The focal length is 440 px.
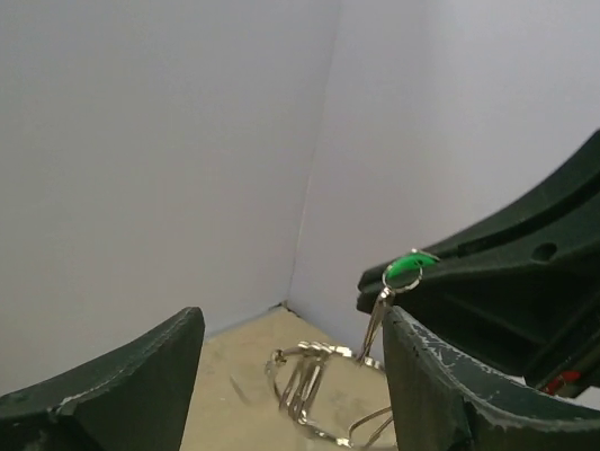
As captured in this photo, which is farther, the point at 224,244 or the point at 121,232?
the point at 224,244

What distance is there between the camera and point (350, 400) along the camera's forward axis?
2.388 ft

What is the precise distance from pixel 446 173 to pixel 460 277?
1.963ft

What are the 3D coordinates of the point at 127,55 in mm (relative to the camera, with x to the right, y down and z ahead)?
(-226, -222, 588)

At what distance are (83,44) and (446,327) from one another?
1.801 feet

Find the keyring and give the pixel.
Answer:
(322, 387)

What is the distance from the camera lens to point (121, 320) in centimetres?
71.6

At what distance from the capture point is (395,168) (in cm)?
80.2

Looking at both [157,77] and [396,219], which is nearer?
[157,77]

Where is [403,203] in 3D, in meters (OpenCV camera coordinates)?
(0.190, -0.040, 0.798)

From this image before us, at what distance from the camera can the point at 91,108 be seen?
57.8cm

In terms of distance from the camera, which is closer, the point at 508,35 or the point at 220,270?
the point at 508,35

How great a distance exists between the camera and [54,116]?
54.9cm

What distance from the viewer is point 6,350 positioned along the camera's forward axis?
0.596 m

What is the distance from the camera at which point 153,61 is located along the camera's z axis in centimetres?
61.5

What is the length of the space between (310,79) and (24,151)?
1.660ft

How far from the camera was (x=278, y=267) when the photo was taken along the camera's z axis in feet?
3.188

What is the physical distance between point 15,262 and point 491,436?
0.644m
